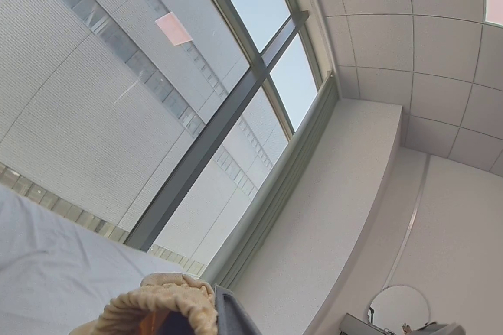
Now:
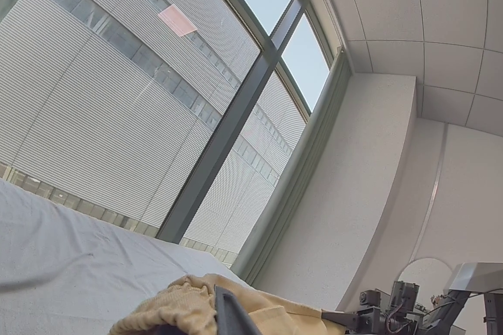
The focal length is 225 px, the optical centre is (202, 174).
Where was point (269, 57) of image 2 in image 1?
[258, 73]
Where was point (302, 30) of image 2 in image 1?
[294, 50]
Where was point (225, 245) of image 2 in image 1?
[199, 258]
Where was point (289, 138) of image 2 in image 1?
[271, 155]
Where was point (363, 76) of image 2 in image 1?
[350, 102]
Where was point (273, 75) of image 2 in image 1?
[260, 90]
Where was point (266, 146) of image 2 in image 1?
[248, 161]
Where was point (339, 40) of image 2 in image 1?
[330, 64]
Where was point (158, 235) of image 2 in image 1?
[127, 240]
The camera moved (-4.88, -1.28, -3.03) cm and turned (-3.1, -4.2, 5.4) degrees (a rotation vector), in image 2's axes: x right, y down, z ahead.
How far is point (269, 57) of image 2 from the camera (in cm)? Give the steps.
Match in image 1: (258, 73)
Lens distortion: too large to triangulate
Depth: about 160.4 cm
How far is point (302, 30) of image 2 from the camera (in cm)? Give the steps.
Match in image 1: (294, 50)
Lens distortion: too large to triangulate
Depth: about 191.7 cm
